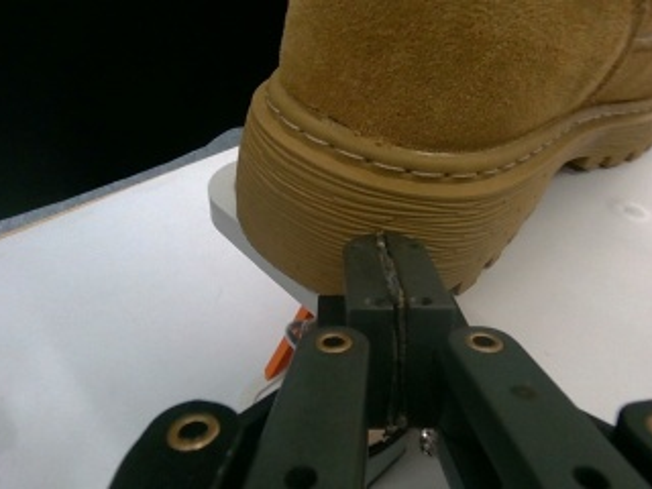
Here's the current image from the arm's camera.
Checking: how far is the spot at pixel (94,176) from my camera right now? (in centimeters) Around 116.0 cm.
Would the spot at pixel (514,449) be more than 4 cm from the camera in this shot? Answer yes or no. yes
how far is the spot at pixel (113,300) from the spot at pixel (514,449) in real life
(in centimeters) They're about 34.7 cm apart.
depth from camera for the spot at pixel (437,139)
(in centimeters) About 9.1 cm.
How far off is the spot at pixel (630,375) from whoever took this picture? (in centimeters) It's about 11.2 cm away.
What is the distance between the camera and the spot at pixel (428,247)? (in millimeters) It's roughly 103 mm from the lens.
